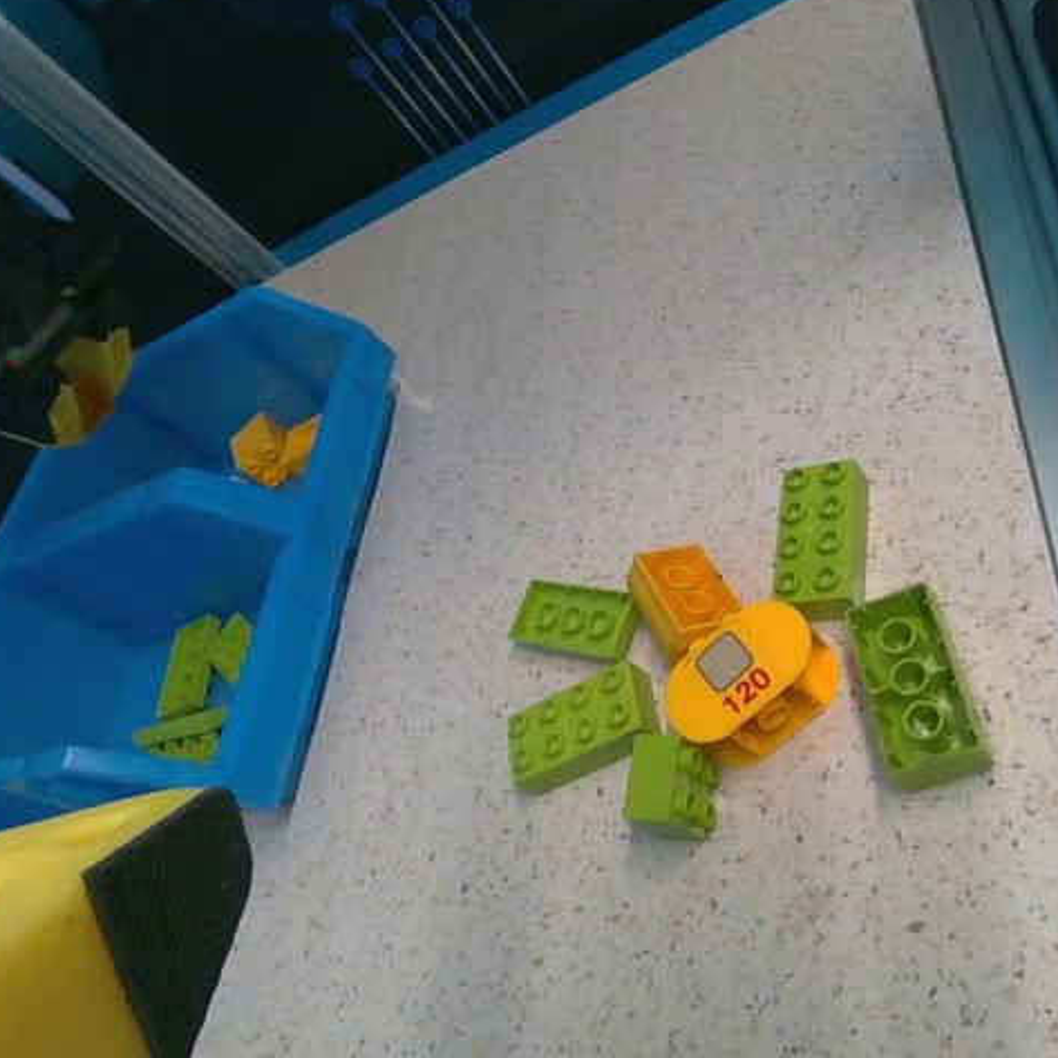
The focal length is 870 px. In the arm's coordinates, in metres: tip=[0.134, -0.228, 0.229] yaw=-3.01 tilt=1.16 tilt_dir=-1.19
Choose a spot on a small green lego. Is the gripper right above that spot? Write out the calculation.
Small green lego: pixel (822, 533)
Going straight down, the gripper lands at: (1044, 1031)
Offset right in the image: about -0.039 m
Offset up in the image: about 0.172 m
Image right, in the arm's axes = (cos(yaw), sin(yaw)) = (cos(-3.01), sin(-3.01)) = (-0.991, -0.131)
Image up, in the arm's axes = (-sin(yaw), cos(yaw)) = (0.131, -0.991)
Move = offset right * image right + offset up * image up = -0.039 * (-0.991, -0.131) + 0.172 * (0.131, -0.991) = (0.061, -0.165) m
Goal = tip + move = (0.134, -0.228) + (0.061, -0.165) = (0.195, -0.393) m
Length of the move = sqrt(0.061^2 + (-0.165)^2) = 0.176 m
Lined up (within 0.02 m)? 0.176 >= 0.02, so no
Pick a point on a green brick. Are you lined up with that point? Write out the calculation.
Green brick: pixel (927, 716)
Going straight down, the gripper lands at: (1044, 1031)
Offset right in the image: about -0.013 m
Offset up in the image: about 0.093 m
Image right, in the arm's axes = (cos(yaw), sin(yaw)) = (cos(-3.01), sin(-3.01)) = (-0.991, -0.131)
Image up, in the arm's axes = (-sin(yaw), cos(yaw)) = (0.131, -0.991)
Move = offset right * image right + offset up * image up = -0.013 * (-0.991, -0.131) + 0.093 * (0.131, -0.991) = (0.025, -0.090) m
Goal = tip + move = (0.134, -0.228) + (0.025, -0.090) = (0.159, -0.318) m
Length of the move = sqrt(0.025^2 + (-0.090)^2) = 0.093 m
Lined up (within 0.02 m)? 0.093 >= 0.02, so no
